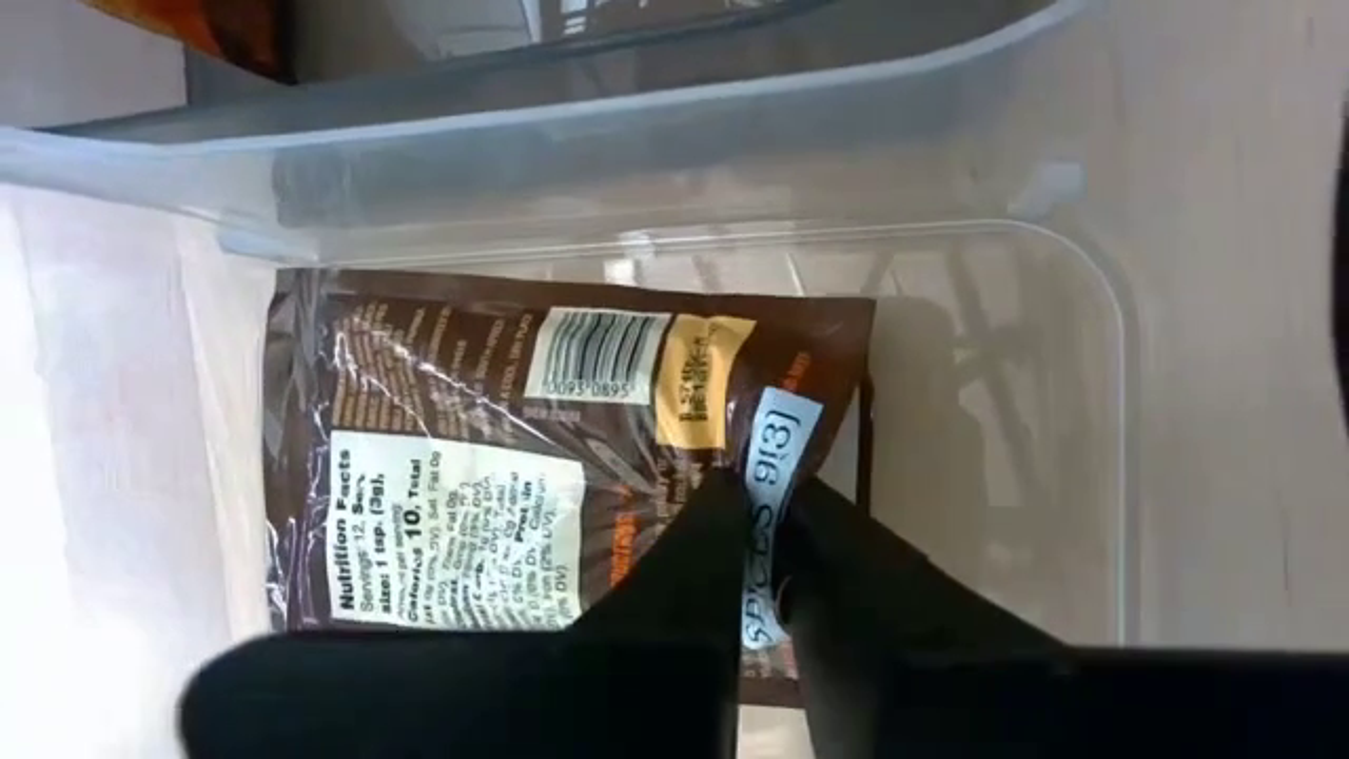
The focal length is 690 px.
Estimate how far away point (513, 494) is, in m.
0.12
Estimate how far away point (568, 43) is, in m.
0.13
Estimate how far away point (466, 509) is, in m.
0.12
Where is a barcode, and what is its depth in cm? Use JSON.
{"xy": [597, 346], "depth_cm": 11.8}
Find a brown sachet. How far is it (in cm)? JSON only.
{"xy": [502, 414], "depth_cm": 12.1}
